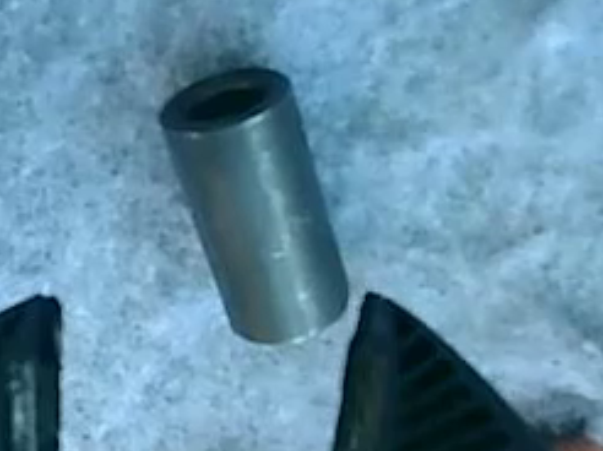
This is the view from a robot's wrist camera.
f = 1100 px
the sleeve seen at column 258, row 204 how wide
about 1.7 centimetres
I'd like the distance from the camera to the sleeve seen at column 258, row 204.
about 14.2 centimetres
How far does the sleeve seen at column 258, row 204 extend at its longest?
about 3.8 centimetres
